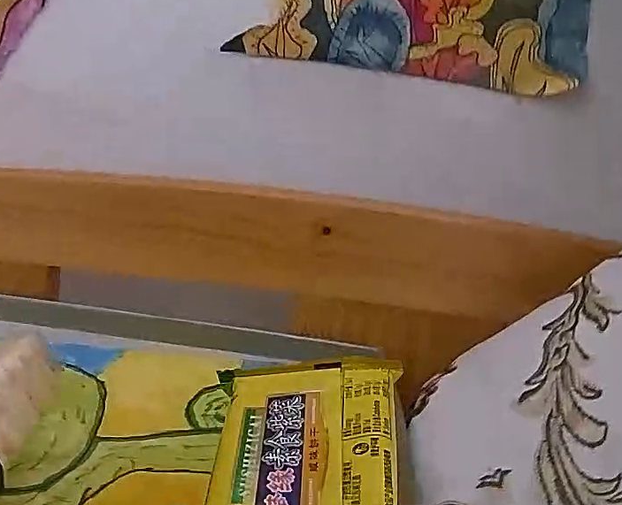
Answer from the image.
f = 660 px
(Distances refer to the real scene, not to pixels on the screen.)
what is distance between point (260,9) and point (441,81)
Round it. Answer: 5 inches
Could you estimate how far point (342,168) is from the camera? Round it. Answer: 17 inches
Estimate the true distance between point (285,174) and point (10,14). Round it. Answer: 9 inches
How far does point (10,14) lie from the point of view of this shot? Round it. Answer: 17 inches
